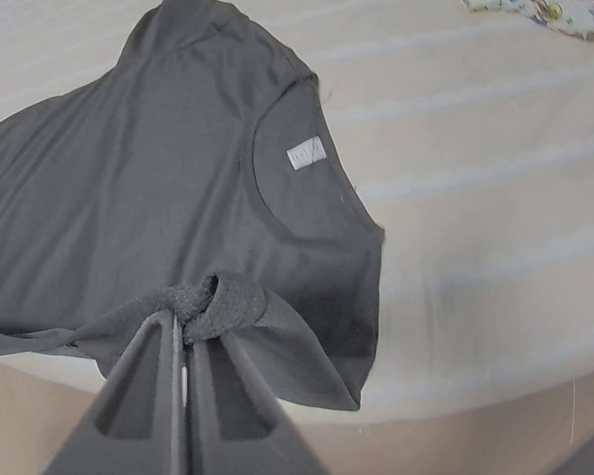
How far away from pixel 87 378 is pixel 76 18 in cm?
60.2

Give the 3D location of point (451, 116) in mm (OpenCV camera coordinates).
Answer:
(148, -101, 295)

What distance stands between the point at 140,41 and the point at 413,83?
34.7cm

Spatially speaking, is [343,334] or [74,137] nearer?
[343,334]

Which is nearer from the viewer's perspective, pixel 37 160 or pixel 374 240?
pixel 374 240

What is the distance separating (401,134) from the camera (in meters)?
0.297

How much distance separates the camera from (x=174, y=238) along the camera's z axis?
0.284 m

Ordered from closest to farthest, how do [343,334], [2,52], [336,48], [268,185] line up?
[343,334] → [268,185] → [336,48] → [2,52]

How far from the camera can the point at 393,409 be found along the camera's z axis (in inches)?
9.89

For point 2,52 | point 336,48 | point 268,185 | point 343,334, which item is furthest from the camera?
point 2,52

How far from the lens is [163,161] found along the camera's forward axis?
1.010ft

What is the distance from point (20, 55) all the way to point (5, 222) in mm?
402

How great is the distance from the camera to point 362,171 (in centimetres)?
29.1

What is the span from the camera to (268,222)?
0.280 meters

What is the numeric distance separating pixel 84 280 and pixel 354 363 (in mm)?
247

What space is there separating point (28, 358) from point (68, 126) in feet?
0.946

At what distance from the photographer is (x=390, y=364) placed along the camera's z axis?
0.253 m

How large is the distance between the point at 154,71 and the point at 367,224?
0.301 meters

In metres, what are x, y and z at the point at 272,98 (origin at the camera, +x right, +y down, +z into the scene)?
(-0.020, -0.137, 0.313)

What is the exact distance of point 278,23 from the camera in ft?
1.137

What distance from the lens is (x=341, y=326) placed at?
0.841 ft

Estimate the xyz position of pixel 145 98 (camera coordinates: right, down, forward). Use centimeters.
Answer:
(-17.2, -16.0, 33.1)

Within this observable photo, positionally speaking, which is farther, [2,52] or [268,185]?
[2,52]
